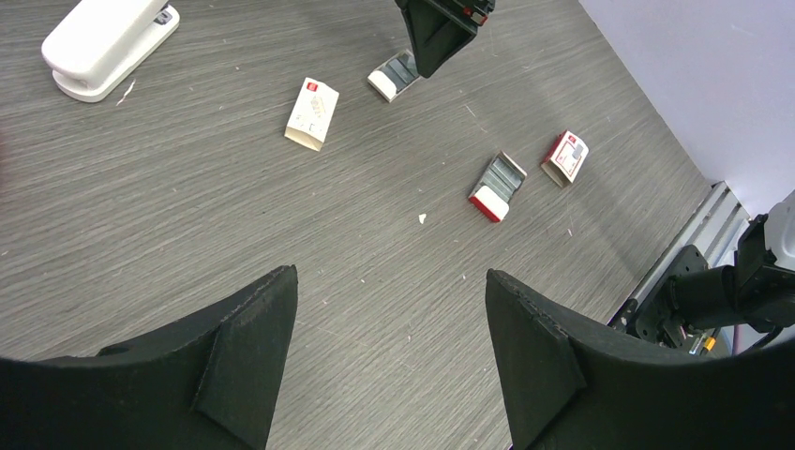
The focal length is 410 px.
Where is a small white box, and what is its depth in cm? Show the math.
Location: (316, 103)
Endpoints: (293, 107), (330, 121)
Size in pixels = sqrt((330 - 293)^2 + (121 - 107)^2) = 40 px
True size ≈ 3.0 cm
Distance = focal length * true size / size in pixels = 410 * 3.0 / 40 = 30.8 cm
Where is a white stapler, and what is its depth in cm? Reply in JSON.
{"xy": [112, 32], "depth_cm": 25.3}
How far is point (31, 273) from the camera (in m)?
0.223
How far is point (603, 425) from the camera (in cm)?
6.6
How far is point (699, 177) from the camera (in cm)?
62.5
